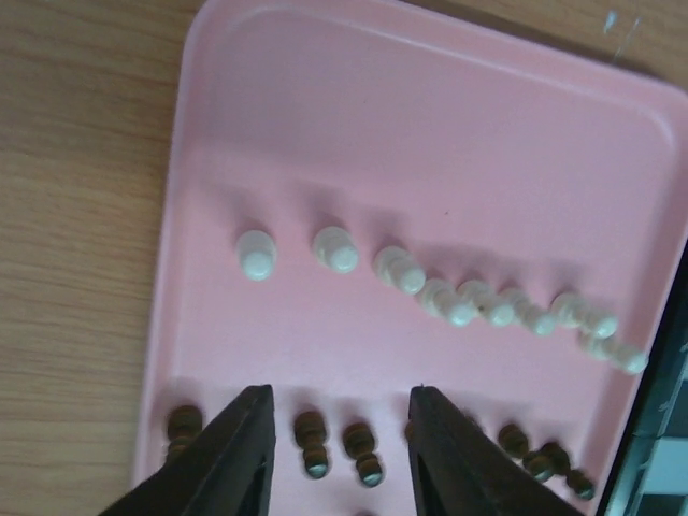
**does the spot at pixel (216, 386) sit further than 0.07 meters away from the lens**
yes

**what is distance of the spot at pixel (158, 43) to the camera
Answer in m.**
0.144

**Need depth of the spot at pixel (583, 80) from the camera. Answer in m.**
0.171

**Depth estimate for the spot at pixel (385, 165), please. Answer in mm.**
167

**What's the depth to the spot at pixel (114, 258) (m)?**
0.156

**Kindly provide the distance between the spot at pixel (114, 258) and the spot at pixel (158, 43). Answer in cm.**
7.8

